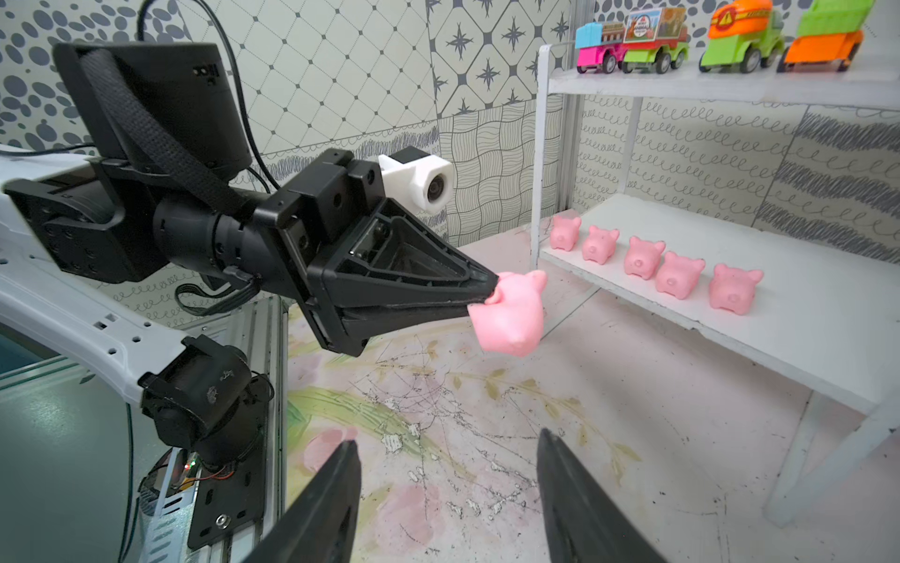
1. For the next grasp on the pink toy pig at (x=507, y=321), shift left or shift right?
right
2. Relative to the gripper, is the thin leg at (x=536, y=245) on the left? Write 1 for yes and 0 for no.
0
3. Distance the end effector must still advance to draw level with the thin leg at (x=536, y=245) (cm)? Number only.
29.8
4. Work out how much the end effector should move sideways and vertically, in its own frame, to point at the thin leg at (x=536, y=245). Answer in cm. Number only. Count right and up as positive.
(10.7, -5.3)
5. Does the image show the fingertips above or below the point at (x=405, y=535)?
above
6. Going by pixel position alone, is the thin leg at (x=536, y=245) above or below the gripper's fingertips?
above
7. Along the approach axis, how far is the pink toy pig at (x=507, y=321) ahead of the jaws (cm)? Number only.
5.6
